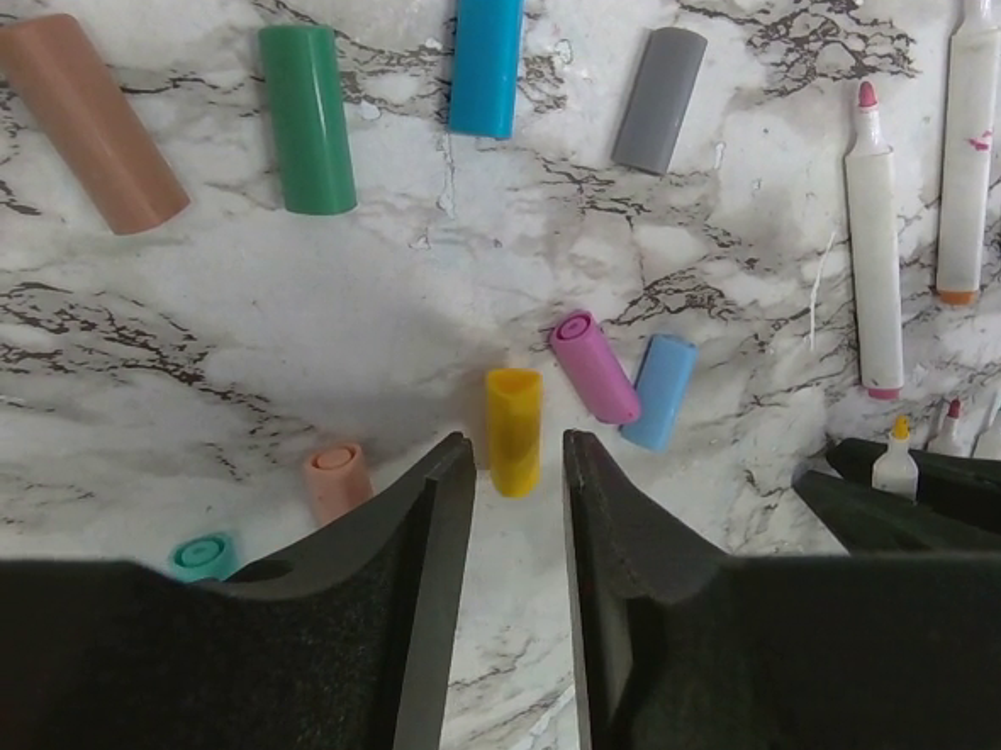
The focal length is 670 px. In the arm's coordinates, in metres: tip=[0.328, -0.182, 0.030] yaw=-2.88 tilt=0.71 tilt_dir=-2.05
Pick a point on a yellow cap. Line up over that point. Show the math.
Yellow cap: at (513, 406)
Spot straight below the gripper: (504, 435)
Error right in the picture: about 0.002 m
Error up in the picture: about 0.007 m
Picture right, in the arm's axes = (cos(yaw), sin(yaw)) = (cos(-2.88), sin(-2.88)) = (-0.966, -0.259)
Picture up, in the arm's axes = (-sin(yaw), cos(yaw)) = (0.259, -0.966)
Move = error right * picture right + error up * picture up = 0.002 * (-0.966, -0.259) + 0.007 * (0.259, -0.966) = (0.000, -0.007) m
Target = tip + move = (0.328, -0.182) + (0.000, -0.007) = (0.328, -0.189) m
Distance to move = sqrt(0.000^2 + (-0.007)^2) = 0.007 m
Lined up before moving (within 0.02 m)? 0.007 < 0.02, so yes
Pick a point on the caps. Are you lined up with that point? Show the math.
Caps: at (660, 100)
Spot straight below the gripper: (504, 435)
Error right in the picture: about 0.040 m
Error up in the picture: about 0.072 m
Picture right, in the arm's axes = (cos(yaw), sin(yaw)) = (cos(-2.88), sin(-2.88)) = (-0.966, -0.259)
Picture up, in the arm's axes = (-sin(yaw), cos(yaw)) = (0.259, -0.966)
Move = error right * picture right + error up * picture up = 0.040 * (-0.966, -0.259) + 0.072 * (0.259, -0.966) = (-0.020, -0.080) m
Target = tip + move = (0.328, -0.182) + (-0.020, -0.080) = (0.308, -0.262) m
Distance to move = sqrt((-0.020)^2 + (-0.080)^2) = 0.082 m
Lined up (within 0.02 m)? 0.082 >= 0.02, so no
